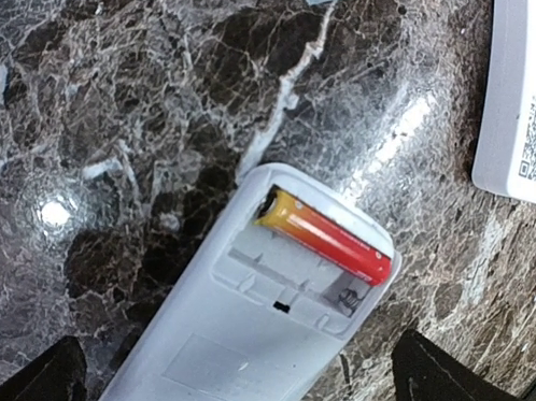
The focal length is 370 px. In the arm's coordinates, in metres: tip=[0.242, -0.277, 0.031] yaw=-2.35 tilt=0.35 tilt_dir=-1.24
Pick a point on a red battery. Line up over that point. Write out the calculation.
Red battery: at (285, 215)
Spot straight below the gripper: (240, 356)
Gap right in the picture ≈ 0.012 m
Gap up in the picture ≈ 0.040 m
Picture right, in the arm's axes = (cos(yaw), sin(yaw)) = (cos(-2.35), sin(-2.35)) = (-0.703, -0.711)
Picture up, in the arm's axes = (-sin(yaw), cos(yaw)) = (0.711, -0.703)
Move = gap right × picture right + gap up × picture up = 0.012 × (-0.703, -0.711) + 0.040 × (0.711, -0.703) = (0.020, -0.037) m
New position = tip + move = (0.242, -0.277) + (0.020, -0.037) = (0.262, -0.314) m
Length of the move = √(0.020² + (-0.037)²) = 0.042 m
Already lined up (within 0.02 m)? 0.042 ≥ 0.02, so no
